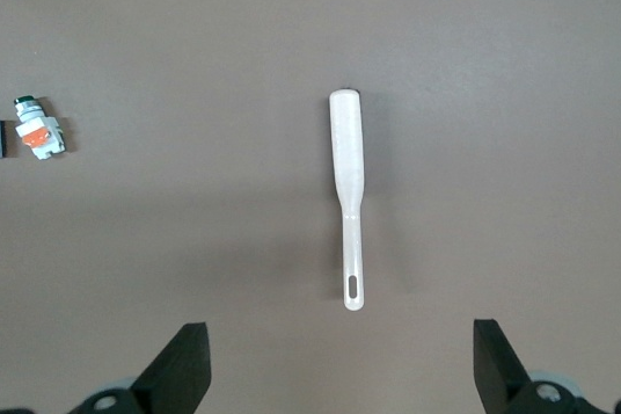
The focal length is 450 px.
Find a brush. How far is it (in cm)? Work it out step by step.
Location: (349, 197)
Edges: (344, 89), (356, 309)
Apparent span = √((356 - 344)² + (309 - 89)²) = 220 px
Actual span ≈ 27.4 cm
Distance from the camera = focal length × actual span / apparent span = 450 × 27.4 / 220 = 56.0 cm
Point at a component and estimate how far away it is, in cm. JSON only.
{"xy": [35, 131], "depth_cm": 58.8}
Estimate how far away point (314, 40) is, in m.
0.604
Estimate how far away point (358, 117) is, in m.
0.570
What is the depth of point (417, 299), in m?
0.639
